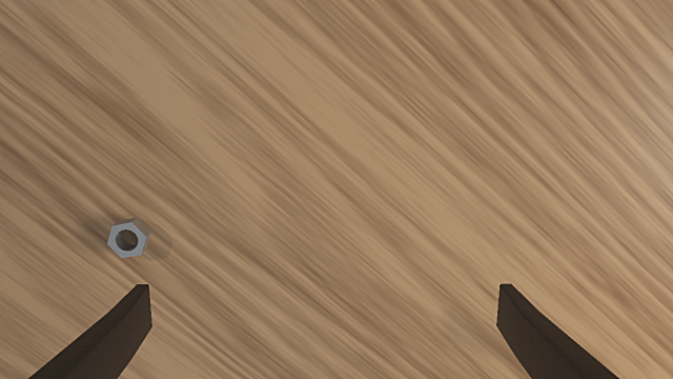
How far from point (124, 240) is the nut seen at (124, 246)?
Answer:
The distance is about 0.2 in.
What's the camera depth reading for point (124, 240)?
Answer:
Around 10.6 in.
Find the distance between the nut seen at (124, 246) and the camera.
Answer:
I'd say 10.4 in.
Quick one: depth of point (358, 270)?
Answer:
10.9 in, roughly.
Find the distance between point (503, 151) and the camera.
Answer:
I'd estimate 10.4 in.
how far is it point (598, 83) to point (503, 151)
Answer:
That's roughly 2.1 in.
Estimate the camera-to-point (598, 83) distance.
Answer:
10.2 in or so.
